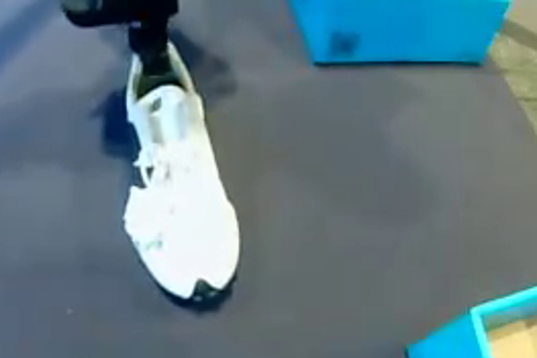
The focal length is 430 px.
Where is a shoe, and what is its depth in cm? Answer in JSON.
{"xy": [178, 219], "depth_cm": 39.3}
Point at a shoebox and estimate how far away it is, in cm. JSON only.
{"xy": [356, 19], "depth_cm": 52.6}
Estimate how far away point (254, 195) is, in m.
0.491
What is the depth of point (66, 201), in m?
0.475
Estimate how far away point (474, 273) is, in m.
0.458
